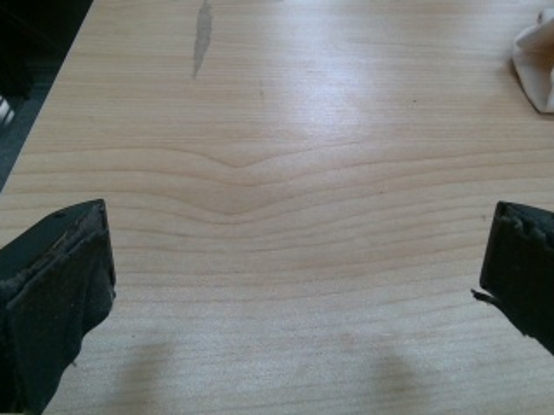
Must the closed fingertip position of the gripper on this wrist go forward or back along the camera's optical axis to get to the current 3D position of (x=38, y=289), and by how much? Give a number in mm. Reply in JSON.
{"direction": "back", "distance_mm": 54}

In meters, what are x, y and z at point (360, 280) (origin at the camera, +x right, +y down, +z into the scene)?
(0.028, 0.025, 0.128)

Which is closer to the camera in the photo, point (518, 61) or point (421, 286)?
point (421, 286)

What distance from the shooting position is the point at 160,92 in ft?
0.605

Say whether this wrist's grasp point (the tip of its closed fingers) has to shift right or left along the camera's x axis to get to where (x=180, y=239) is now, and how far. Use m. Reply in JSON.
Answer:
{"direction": "left", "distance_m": 0.038}

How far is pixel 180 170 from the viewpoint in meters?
0.153

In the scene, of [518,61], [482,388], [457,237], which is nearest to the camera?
[482,388]

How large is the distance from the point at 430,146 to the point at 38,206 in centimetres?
16.6

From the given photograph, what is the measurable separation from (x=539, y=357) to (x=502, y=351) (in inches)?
0.43

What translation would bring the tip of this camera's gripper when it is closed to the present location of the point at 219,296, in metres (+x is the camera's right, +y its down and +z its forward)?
(-0.023, 0.021, 0.006)

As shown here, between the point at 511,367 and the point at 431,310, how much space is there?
0.085 ft

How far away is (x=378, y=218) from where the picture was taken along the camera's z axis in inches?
5.73

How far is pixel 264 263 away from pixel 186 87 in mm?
108

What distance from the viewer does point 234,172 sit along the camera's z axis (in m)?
0.155

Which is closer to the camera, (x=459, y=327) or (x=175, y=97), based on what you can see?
(x=459, y=327)

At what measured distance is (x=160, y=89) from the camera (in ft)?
0.611

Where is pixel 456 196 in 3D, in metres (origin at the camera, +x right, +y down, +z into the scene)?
(0.073, -0.005, 0.156)

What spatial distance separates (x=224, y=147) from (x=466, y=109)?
12.5 centimetres

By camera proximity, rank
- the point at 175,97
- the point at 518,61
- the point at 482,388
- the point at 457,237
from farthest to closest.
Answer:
the point at 518,61
the point at 175,97
the point at 457,237
the point at 482,388

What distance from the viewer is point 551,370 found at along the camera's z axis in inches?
4.51

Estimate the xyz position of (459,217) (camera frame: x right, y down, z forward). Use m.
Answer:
(0.071, 0.004, 0.149)

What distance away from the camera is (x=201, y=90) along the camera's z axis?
0.188 metres

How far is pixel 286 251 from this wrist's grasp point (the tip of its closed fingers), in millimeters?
21

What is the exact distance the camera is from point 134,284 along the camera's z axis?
0.394 ft

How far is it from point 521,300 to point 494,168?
10.4cm

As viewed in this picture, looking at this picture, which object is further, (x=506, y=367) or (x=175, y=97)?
(x=175, y=97)

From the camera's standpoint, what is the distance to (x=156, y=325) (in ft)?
0.369
